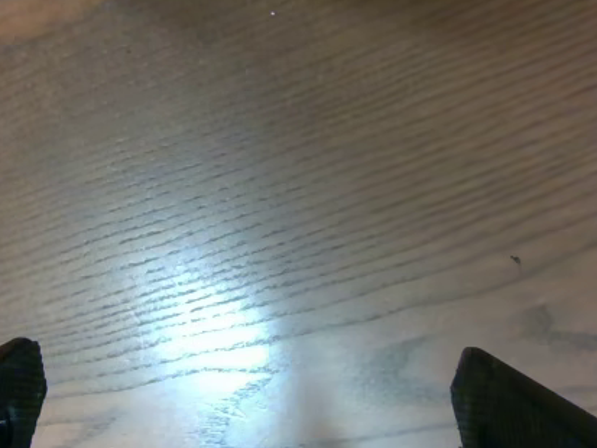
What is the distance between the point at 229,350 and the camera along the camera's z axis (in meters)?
0.23

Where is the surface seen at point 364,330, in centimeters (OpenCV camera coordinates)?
(3.1, 5.0, 22.9)

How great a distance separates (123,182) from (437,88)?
13.5 centimetres

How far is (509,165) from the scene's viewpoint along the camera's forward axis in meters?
0.21

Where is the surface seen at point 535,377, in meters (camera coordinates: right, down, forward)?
(0.115, 0.075, 0.246)

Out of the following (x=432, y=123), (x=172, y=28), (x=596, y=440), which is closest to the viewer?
(x=596, y=440)

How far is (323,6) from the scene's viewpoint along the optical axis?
0.584ft

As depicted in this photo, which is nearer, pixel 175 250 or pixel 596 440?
pixel 596 440

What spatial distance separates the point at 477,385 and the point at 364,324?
12.8cm

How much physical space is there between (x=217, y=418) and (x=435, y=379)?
0.11 m

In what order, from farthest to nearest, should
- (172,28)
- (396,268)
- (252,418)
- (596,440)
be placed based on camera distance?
(252,418) → (396,268) → (172,28) → (596,440)

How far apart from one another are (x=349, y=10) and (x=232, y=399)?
187 millimetres

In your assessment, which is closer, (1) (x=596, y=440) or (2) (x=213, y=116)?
(1) (x=596, y=440)

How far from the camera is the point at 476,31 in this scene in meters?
0.19

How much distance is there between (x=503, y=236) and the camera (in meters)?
0.22

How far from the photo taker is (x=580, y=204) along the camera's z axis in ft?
0.71

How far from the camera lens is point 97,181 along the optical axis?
0.632 ft

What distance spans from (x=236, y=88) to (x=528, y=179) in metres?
0.13

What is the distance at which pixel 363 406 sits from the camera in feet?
0.80

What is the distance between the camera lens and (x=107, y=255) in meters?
0.20

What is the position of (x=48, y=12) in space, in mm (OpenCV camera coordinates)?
(-97, -82, 168)

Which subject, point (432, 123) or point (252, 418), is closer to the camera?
point (432, 123)

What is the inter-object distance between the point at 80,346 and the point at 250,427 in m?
0.10
